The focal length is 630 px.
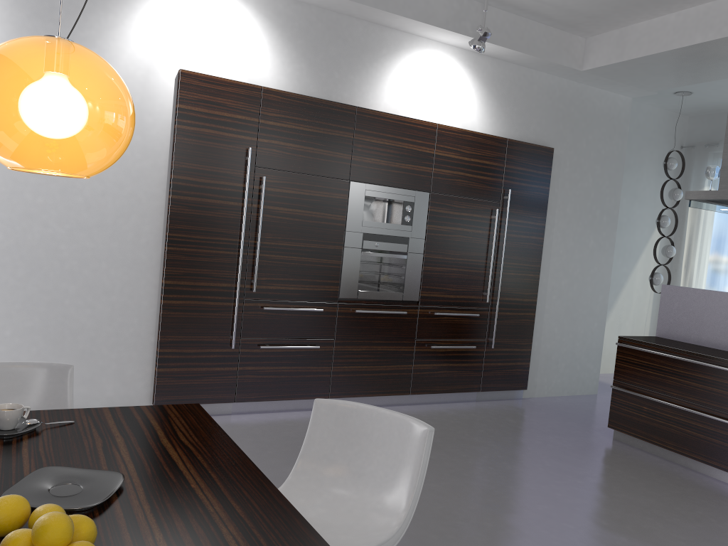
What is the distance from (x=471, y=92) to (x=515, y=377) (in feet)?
9.01

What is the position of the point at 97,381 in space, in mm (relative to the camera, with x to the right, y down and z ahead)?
(-1856, 754, 4384)

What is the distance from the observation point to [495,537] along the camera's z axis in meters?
3.21

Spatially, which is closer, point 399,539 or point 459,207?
point 399,539

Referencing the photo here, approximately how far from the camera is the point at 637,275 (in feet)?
27.3

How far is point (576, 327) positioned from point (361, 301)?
2.64m

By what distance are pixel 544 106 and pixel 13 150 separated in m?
5.55

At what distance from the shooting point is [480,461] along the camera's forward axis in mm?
4339

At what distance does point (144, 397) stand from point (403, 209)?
254 centimetres

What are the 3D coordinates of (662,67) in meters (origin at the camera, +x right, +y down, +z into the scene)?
(2.64, -1.82, 5.58)

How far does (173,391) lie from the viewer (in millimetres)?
4586

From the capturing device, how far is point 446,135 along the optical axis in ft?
18.1

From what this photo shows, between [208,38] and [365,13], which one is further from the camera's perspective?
[365,13]

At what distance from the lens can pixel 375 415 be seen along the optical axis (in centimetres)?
240

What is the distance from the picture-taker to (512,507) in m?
3.60

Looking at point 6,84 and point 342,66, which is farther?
point 342,66

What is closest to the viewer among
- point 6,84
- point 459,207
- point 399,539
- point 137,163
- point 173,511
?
point 6,84

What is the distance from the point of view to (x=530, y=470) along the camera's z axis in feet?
13.9

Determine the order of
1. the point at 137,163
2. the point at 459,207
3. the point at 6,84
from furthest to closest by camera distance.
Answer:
the point at 459,207
the point at 137,163
the point at 6,84

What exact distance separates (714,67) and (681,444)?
321 centimetres

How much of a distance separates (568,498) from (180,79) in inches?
148

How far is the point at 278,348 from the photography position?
16.1ft

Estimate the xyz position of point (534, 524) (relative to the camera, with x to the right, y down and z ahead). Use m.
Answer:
(0.92, 1.36, 3.41)
